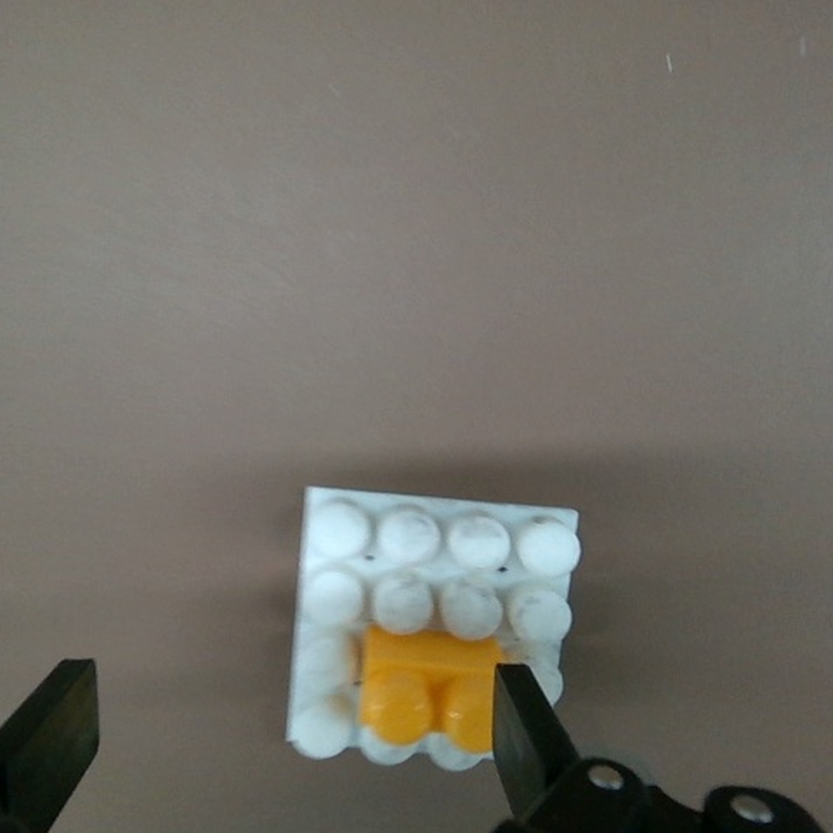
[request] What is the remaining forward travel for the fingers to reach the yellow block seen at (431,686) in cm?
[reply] Approx. 11.7 cm.
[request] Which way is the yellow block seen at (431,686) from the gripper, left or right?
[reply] Right, as far as I can tell.
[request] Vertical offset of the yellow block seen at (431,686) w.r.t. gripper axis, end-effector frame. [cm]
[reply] Estimate: 6.0 cm down.
